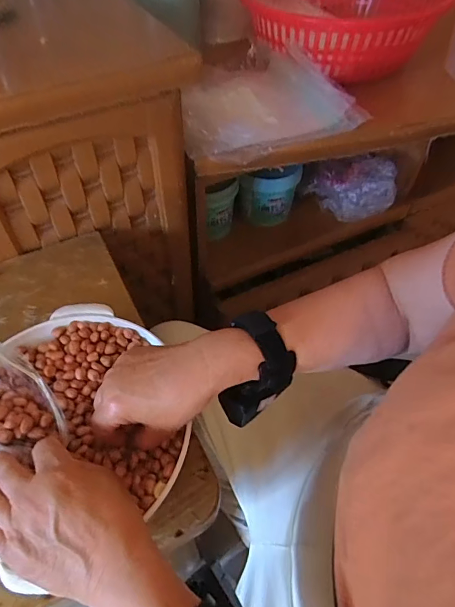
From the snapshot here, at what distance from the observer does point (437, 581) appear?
0.205 metres

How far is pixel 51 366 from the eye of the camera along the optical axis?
0.387 meters

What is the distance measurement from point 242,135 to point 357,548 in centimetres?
50.5

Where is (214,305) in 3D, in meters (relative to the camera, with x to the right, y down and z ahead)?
(-0.039, 0.004, 0.831)

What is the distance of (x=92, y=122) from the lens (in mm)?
456

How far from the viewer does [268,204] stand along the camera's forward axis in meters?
0.857

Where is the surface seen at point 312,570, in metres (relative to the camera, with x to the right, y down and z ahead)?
(0.064, 0.220, 0.342)

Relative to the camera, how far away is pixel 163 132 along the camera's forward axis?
51.4 centimetres

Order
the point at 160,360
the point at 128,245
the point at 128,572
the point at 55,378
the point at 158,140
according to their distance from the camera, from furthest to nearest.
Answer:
the point at 128,245
the point at 158,140
the point at 55,378
the point at 160,360
the point at 128,572

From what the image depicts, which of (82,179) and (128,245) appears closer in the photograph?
(82,179)

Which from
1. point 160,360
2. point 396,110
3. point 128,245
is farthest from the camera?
point 396,110

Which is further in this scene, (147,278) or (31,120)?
(147,278)

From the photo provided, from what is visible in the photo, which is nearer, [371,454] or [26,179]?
[371,454]

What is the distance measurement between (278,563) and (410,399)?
229 mm

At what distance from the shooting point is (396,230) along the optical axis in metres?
1.012

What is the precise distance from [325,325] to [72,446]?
0.246 metres

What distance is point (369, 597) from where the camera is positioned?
0.807 feet

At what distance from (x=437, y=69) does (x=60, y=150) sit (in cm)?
70.8

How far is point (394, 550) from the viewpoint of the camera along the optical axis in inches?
9.33

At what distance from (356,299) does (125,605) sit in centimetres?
28.1

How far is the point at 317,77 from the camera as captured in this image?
0.683 metres

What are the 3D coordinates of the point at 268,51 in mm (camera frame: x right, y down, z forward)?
(61, -446, 729)

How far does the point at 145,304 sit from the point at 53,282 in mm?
252
